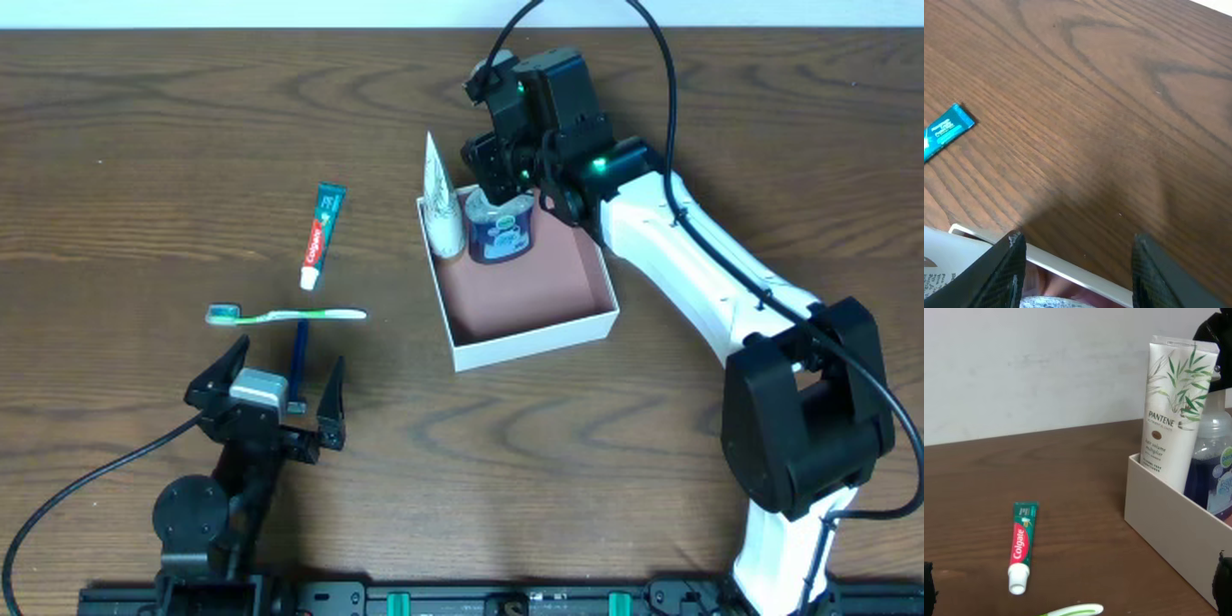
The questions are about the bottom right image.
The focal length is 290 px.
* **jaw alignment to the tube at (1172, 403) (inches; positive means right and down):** 4, 0
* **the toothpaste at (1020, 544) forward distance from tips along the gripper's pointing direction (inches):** 7
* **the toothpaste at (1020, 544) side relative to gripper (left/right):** left
